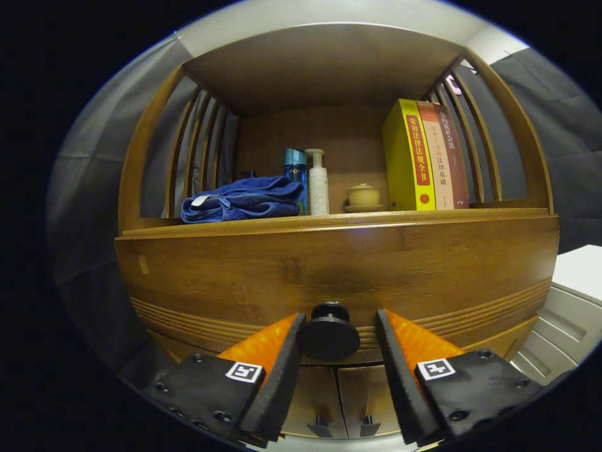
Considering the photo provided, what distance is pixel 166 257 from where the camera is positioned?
0.18 meters

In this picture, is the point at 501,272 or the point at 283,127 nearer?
the point at 501,272

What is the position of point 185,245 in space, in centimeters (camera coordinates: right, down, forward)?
(-11.0, 1.9, 17.0)

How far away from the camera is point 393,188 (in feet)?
1.52

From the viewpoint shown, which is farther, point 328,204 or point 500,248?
point 328,204

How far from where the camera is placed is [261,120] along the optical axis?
0.58 metres

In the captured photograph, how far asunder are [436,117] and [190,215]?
0.54 m

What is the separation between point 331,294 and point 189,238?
137 mm

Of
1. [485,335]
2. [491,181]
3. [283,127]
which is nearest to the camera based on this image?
[485,335]

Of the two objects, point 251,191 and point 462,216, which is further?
point 251,191

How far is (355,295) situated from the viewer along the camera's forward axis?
142mm

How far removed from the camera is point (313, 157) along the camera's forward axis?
50.9 centimetres

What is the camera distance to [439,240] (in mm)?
130

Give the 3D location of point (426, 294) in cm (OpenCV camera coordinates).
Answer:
(9.7, 6.3, 13.2)

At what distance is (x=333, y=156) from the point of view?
545 millimetres

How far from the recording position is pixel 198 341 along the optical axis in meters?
0.17

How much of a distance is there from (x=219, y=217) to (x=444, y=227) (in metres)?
0.29

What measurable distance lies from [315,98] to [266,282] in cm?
60.2

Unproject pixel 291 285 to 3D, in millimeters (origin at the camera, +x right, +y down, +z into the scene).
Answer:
(-8, 52, 150)

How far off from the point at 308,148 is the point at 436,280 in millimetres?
534

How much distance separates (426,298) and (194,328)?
22.6 centimetres

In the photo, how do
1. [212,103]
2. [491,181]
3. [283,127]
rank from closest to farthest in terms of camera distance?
[491,181] → [212,103] → [283,127]

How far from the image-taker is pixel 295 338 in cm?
10.8
